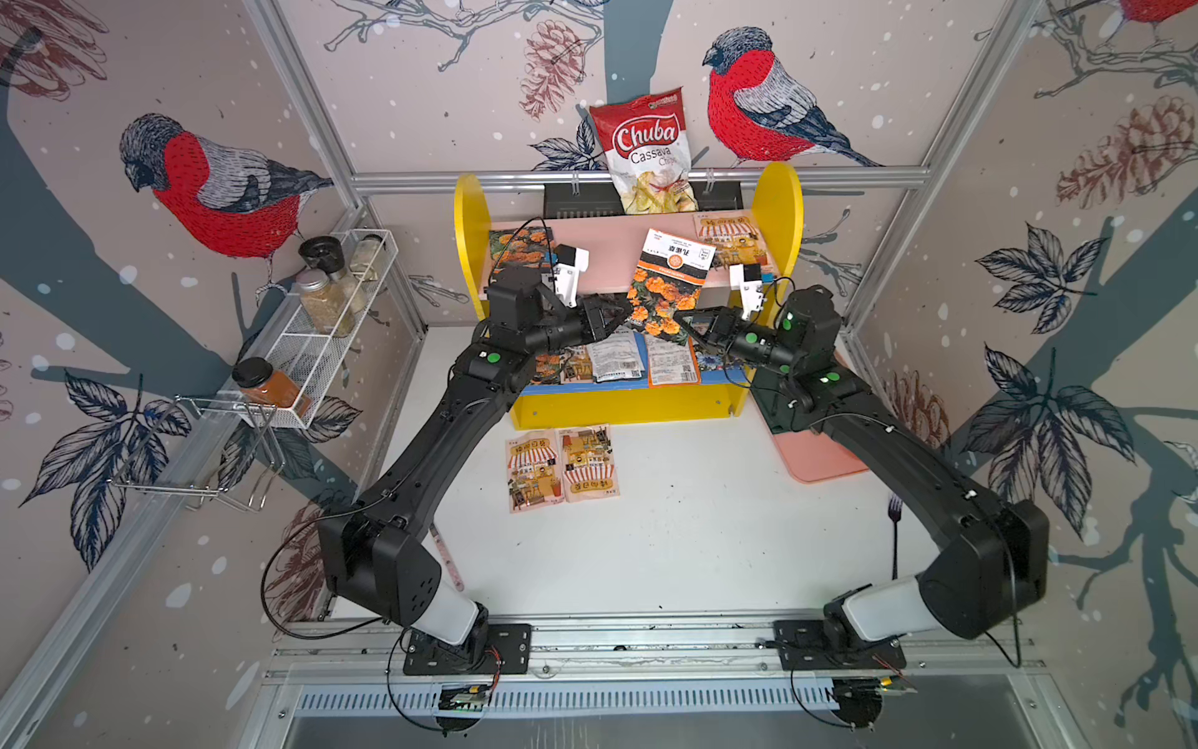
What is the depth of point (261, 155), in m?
0.743
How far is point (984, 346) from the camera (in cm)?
83.2
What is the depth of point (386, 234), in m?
0.910
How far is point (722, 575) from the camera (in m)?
0.833
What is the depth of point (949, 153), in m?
0.890
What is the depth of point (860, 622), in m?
0.625
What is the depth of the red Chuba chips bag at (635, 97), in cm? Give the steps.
True size ≈ 17.8 cm
Edge pixels: (589, 107), (681, 87)
Size in pixels = √((681 - 589)² + (107 - 87)²) = 94 px
Focal length ≈ 450 px
Distance = focal length × true size / size in pixels = 450 × 17.8 / 94 = 85.2 cm
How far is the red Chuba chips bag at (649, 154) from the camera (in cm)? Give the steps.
True size ≈ 16.3 cm
Edge pixels: (608, 161), (690, 148)
Size in pixels = √((690 - 608)² + (161 - 148)²) = 83 px
Distance = focal length × true size / size in pixels = 450 × 16.3 / 83 = 88.4 cm
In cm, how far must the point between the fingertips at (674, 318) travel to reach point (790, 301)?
18.5
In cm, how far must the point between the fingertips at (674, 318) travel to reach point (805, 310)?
20.4
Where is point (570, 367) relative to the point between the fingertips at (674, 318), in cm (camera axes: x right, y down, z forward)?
-18.5, 8.1, 23.3
